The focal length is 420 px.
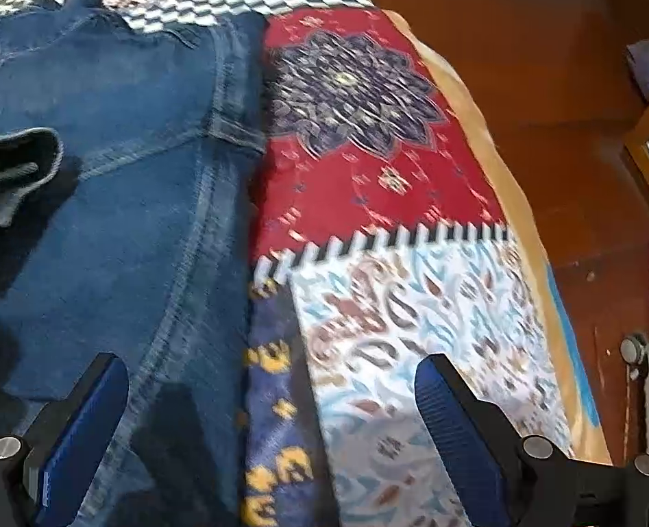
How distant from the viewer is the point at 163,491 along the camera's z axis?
0.367 feet

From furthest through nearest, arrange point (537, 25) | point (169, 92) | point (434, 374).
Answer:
point (537, 25)
point (169, 92)
point (434, 374)

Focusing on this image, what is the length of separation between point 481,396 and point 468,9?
1399 mm

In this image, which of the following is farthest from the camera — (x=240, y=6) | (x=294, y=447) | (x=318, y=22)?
(x=240, y=6)

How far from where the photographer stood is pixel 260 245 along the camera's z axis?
174 millimetres

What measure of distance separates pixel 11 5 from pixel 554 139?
1.102 meters

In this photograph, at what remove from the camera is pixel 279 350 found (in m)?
0.153

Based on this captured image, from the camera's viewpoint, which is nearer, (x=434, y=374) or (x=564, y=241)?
(x=434, y=374)

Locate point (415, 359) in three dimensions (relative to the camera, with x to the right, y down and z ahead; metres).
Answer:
(0.035, 0.036, 0.153)

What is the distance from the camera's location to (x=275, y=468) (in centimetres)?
13.2

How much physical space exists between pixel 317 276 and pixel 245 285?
28 mm

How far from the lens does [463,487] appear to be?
8.1 centimetres

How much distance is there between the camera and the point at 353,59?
9.42 inches

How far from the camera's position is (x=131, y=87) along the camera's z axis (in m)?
0.217

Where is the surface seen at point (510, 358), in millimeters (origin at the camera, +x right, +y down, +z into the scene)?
(81, 40, 166)

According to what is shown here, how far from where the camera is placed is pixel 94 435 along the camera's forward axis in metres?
0.079

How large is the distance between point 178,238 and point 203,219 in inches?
0.50

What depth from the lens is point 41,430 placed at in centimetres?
6.7

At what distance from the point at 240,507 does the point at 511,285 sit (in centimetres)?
14.9

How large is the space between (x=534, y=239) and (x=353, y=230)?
12.4 centimetres

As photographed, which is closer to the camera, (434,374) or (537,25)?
(434,374)

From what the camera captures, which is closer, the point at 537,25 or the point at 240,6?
the point at 240,6

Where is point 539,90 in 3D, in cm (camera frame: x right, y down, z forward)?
(61.5, -46.9, 99.6)
